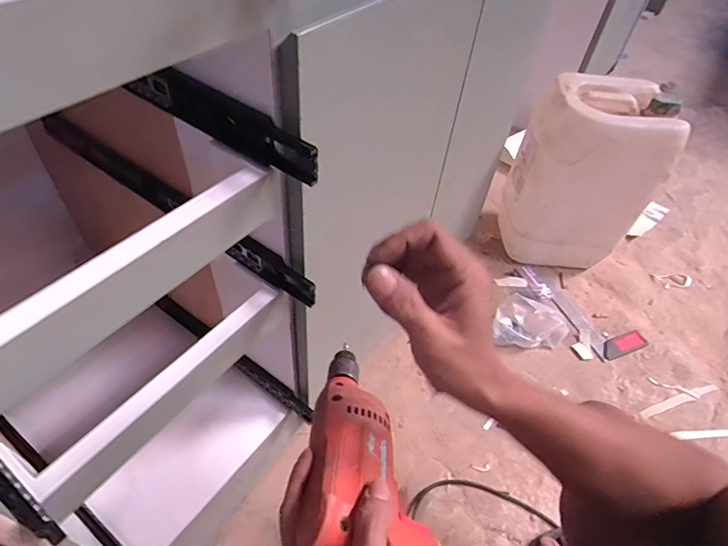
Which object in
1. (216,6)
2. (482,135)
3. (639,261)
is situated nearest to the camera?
(216,6)

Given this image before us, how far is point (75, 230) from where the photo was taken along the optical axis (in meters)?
0.877

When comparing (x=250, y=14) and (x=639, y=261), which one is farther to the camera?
(x=639, y=261)

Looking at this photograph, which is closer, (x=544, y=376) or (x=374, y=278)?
(x=374, y=278)

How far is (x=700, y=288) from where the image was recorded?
1225 mm

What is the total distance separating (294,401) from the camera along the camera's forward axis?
0.715 m

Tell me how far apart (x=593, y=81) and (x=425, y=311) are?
932 millimetres

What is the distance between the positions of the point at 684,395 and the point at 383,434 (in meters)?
0.903

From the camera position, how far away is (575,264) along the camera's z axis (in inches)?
46.29

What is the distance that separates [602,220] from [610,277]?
229mm

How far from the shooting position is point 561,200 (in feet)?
3.383

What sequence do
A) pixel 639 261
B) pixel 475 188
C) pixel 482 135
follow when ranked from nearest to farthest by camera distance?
1. pixel 482 135
2. pixel 475 188
3. pixel 639 261

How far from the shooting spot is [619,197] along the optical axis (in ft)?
3.383

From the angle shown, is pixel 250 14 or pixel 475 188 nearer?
pixel 250 14

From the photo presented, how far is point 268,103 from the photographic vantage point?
355mm

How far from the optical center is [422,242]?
0.301 meters

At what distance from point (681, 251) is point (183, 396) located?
54.30 inches

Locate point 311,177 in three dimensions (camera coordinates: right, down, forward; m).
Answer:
(-0.042, -0.075, 0.360)

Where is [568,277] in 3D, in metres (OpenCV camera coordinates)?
(0.534, 0.012, 1.193)

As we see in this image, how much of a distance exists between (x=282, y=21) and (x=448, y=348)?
0.253m

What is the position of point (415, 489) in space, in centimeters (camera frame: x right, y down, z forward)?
(8.9, 37.5, 79.3)

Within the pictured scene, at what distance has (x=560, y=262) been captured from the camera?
1179mm

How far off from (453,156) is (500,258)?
17.76 inches
